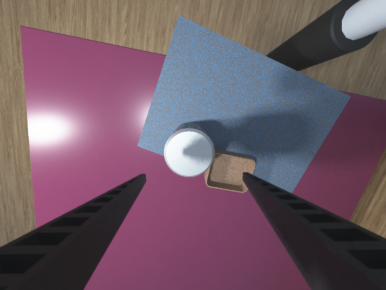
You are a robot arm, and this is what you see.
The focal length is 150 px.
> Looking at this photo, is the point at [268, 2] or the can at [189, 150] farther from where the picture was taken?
The point at [268, 2].
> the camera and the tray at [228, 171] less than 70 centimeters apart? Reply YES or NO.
YES.
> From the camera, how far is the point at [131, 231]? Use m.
0.370 meters.
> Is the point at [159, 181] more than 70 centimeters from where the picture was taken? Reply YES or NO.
NO.
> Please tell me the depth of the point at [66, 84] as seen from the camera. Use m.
0.289 meters.
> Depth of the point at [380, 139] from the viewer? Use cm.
32.2 centimeters.
